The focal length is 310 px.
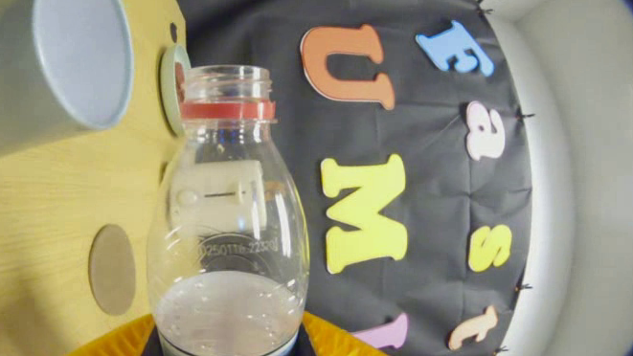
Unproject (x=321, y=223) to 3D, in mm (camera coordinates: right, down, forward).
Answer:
(16, 142, 861)

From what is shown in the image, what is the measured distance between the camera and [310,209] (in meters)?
0.854

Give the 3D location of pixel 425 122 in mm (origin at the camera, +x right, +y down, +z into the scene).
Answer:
(381, -212, 1017)

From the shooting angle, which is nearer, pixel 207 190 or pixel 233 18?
pixel 207 190

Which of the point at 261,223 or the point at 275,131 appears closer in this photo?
the point at 261,223

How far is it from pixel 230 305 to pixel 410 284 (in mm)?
985

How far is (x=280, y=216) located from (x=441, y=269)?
1.064 meters

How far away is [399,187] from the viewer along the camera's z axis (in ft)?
3.135

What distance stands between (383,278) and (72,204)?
2.914 ft

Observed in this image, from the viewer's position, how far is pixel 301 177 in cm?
85.3

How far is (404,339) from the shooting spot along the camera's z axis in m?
0.923

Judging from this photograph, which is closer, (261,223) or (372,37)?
(261,223)

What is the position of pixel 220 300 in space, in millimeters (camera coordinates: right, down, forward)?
(-29, 45, 89)

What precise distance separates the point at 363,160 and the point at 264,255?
84.4 cm

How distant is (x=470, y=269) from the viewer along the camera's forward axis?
41.28 inches

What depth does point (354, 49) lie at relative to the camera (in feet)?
3.155

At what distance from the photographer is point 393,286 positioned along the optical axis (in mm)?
924

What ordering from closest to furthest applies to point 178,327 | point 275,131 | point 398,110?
point 178,327, point 275,131, point 398,110

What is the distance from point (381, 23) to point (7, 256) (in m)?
1.237

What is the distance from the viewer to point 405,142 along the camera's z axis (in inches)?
38.53

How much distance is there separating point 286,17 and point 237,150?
0.998 meters

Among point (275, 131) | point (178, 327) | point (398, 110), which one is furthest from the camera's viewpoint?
point (398, 110)

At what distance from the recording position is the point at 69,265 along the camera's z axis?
7.09 inches
